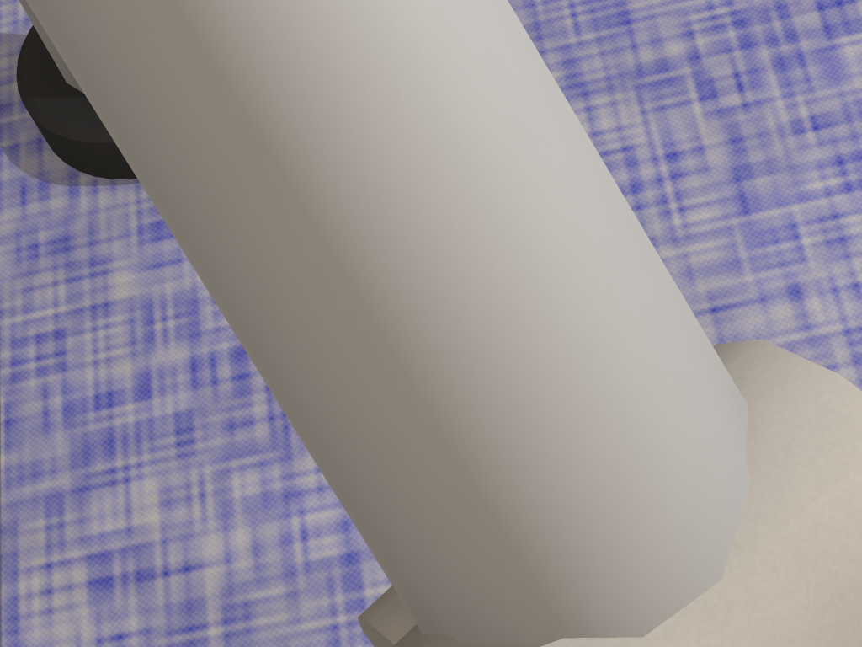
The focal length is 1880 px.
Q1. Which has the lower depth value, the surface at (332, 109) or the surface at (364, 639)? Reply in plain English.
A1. In this photo, of the surface at (332, 109) and the surface at (364, 639), the one closer to the camera is the surface at (332, 109).

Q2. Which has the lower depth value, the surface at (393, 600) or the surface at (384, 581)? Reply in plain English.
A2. In this photo, of the surface at (393, 600) and the surface at (384, 581), the one closer to the camera is the surface at (393, 600).

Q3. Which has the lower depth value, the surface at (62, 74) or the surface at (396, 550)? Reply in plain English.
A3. In this photo, of the surface at (62, 74) and the surface at (396, 550), the one closer to the camera is the surface at (396, 550).

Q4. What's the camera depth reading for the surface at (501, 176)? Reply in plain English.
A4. By my estimate, the surface at (501, 176) is 23.2 cm from the camera.

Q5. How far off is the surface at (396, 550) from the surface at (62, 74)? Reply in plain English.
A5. The surface at (396, 550) lies at a distance from the surface at (62, 74) of about 58.8 cm.

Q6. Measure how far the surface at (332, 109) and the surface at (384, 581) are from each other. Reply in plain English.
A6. distance from the surface at (332, 109) to the surface at (384, 581) is roughly 48.1 cm

